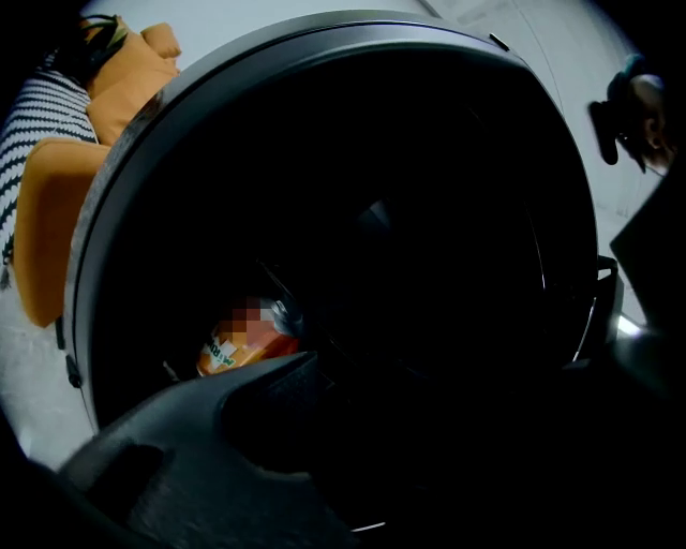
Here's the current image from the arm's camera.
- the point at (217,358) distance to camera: 10.8 cm
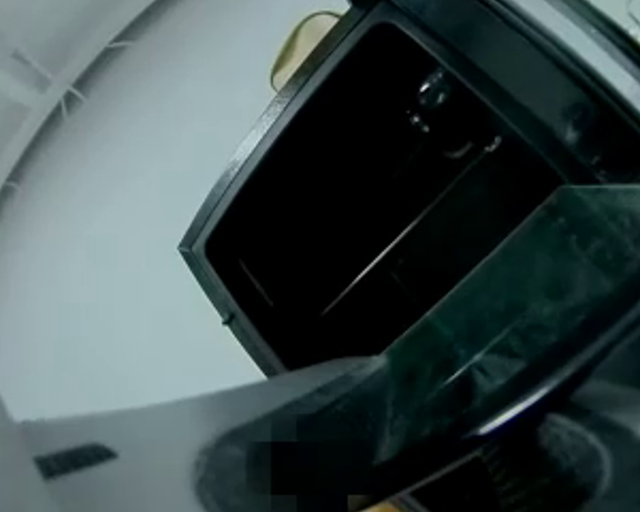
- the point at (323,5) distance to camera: 115.7 cm
